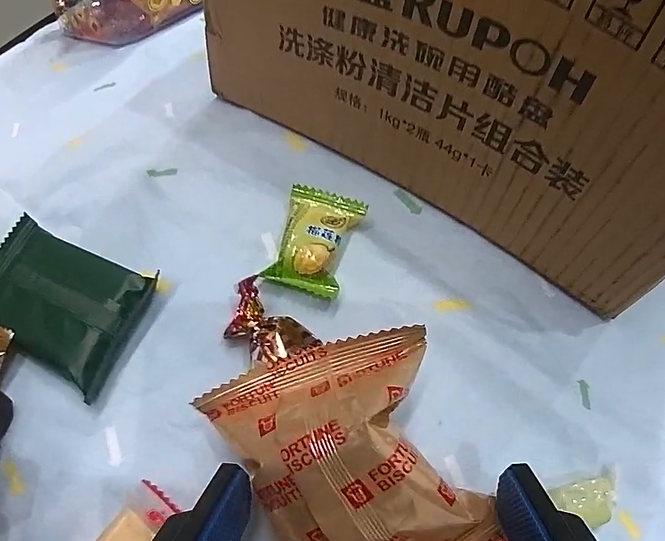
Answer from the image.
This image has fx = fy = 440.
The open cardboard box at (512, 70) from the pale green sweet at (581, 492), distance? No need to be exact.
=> 0.14 meters.
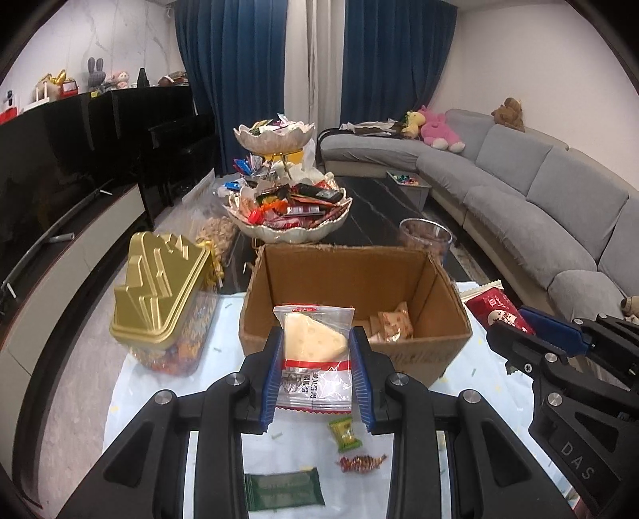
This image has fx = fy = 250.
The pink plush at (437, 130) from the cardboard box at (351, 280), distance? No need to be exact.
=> 2.24 meters.
